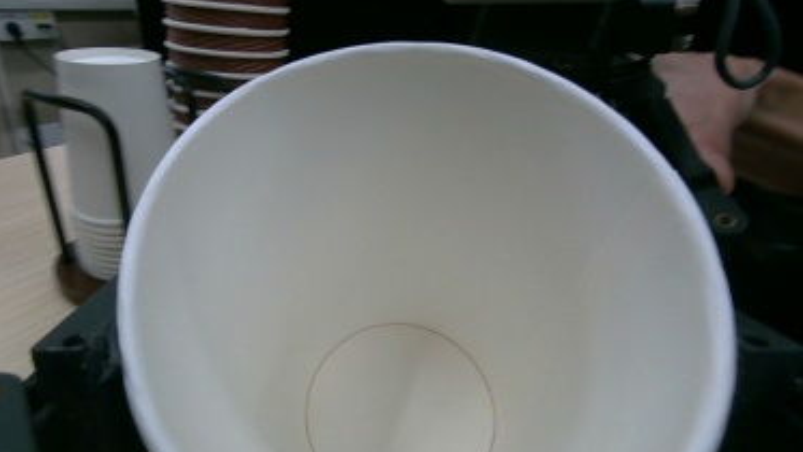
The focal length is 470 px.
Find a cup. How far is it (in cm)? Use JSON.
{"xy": [407, 280], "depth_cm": 12.6}
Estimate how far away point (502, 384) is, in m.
0.114
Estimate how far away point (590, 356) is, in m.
0.078
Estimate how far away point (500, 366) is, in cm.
11.5
